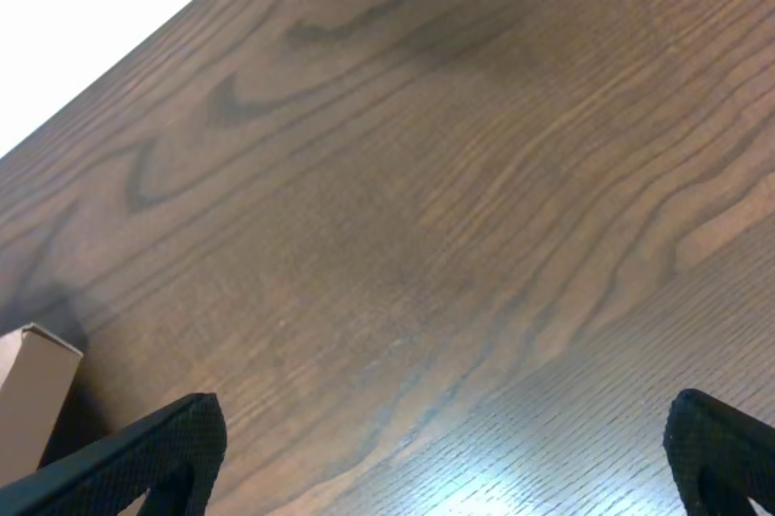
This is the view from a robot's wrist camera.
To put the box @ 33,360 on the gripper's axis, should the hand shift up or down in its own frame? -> down
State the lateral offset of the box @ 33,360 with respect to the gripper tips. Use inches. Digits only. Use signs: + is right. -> -11
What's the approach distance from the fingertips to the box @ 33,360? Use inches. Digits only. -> 7
